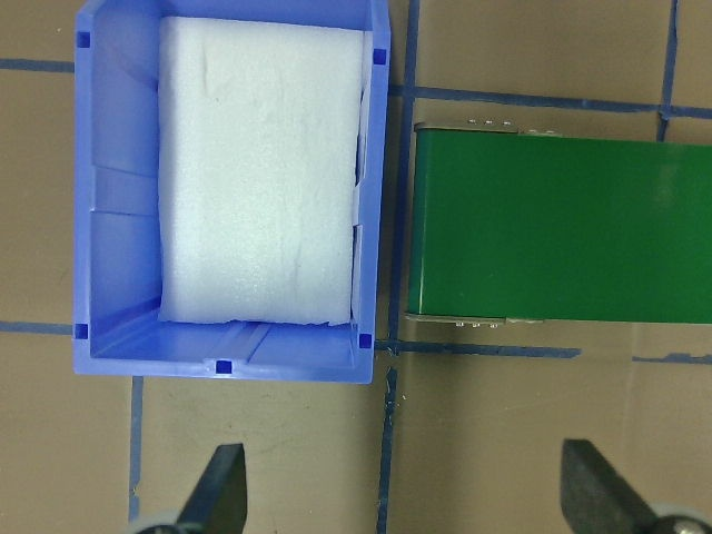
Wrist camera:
I want to know how far the spot at (x=268, y=334) is from the camera. Answer: Depth: 43.0 cm.
Checking: how far is the spot at (x=594, y=399) from the spot at (x=82, y=213)? Answer: Around 48.1 cm.
Camera-to-spot at (x=82, y=213) range? Answer: Around 33.9 cm.
what is distance of the spot at (x=131, y=205) to the camera Answer: About 39.9 cm.
